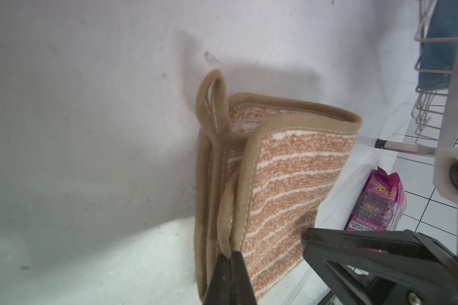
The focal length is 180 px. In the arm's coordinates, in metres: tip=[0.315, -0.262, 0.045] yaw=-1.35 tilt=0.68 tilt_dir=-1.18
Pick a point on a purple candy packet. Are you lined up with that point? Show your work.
Purple candy packet: pixel (379, 209)
Going straight down, the gripper lands at: (199, 238)
Gap right in the image ≈ 0.346 m
Gap up in the image ≈ -0.112 m (as if seen from straight overhead; perspective puts the point's pixel above the landing spot)
Image right, in the arm's axes = (cos(yaw), sin(yaw)) = (cos(-1.35), sin(-1.35)) = (0.219, -0.976)
Image up, in the arm's axes = (-sin(yaw), cos(yaw)) = (0.976, 0.219)
Move = gap right × image right + gap up × image up = 0.346 × (0.219, -0.976) + (-0.112) × (0.976, 0.219) = (-0.034, -0.362) m
New position = tip + move = (0.315, -0.262) + (-0.034, -0.362) = (0.281, -0.624) m
Distance to move = √((-0.034)² + (-0.362)²) = 0.364 m
Lined up (within 0.02 m)? 0.364 ≥ 0.02, so no
